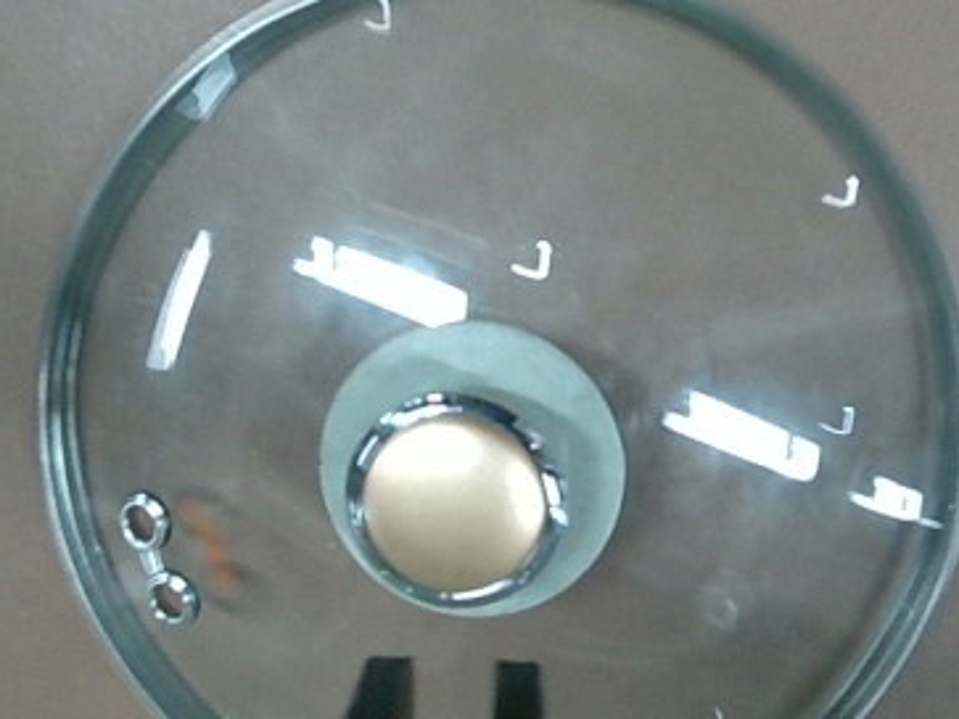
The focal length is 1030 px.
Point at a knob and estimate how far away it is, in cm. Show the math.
Location: (463, 498)
Edges: (372, 467), (537, 543)
Size in the image = sqrt((537 - 372)^2 + (543 - 467)^2) = 182 px
True size ≈ 3.7 cm
Depth = focal length * true size / size in the image = 1030 * 3.7 / 182 = 20.9 cm
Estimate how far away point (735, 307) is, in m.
0.257
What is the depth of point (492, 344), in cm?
22.0
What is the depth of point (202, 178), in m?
0.262
